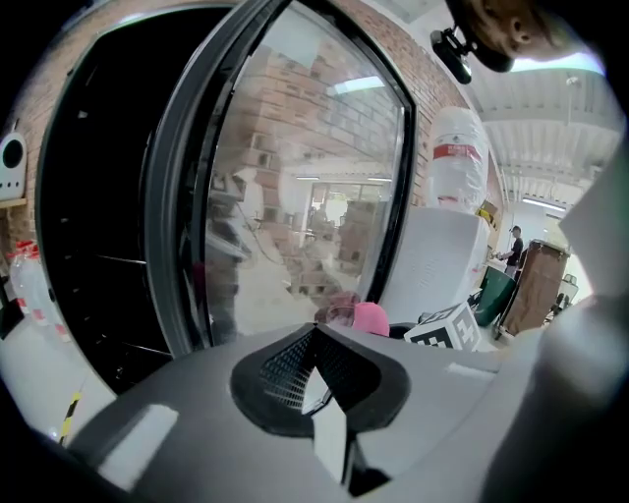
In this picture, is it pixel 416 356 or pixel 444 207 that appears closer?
pixel 416 356

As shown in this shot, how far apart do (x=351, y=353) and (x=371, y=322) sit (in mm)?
235

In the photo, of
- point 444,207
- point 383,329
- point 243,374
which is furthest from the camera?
point 444,207

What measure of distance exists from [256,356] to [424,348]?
0.09m

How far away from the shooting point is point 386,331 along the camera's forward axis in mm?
249

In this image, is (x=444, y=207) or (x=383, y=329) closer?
(x=383, y=329)

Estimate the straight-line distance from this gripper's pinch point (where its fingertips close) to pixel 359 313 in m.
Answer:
0.21

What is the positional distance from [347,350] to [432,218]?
2.260 ft

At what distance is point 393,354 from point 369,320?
23.5cm

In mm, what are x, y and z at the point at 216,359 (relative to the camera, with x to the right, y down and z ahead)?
(-46, 51, 54)

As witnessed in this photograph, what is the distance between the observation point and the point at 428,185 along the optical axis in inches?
20.98

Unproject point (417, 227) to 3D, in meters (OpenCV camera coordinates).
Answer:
(0.455, -0.107, 0.571)

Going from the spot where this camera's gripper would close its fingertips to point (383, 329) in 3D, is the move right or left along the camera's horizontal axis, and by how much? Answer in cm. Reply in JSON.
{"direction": "right", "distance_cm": 12.5}

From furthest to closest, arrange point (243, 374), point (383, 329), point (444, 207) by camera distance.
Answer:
point (444, 207) → point (383, 329) → point (243, 374)

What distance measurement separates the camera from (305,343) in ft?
0.29

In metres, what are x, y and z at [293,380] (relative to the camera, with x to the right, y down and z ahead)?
(-0.013, 0.081, 0.075)

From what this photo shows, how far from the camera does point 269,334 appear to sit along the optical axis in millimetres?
88

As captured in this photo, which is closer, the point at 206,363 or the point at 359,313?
the point at 206,363

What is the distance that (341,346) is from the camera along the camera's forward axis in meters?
0.07

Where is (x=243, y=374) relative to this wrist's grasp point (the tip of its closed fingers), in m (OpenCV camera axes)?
(-0.037, -0.003, -0.063)

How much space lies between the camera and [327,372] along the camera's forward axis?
0.274 ft

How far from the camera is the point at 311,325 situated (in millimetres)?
100

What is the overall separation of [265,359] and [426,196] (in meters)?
0.79

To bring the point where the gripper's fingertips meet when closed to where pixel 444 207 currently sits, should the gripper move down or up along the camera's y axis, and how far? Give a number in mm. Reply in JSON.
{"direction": "up", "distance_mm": 234}

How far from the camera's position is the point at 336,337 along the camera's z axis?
8.3 centimetres

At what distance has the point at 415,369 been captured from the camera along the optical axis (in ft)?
0.15

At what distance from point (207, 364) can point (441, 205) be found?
0.77 meters
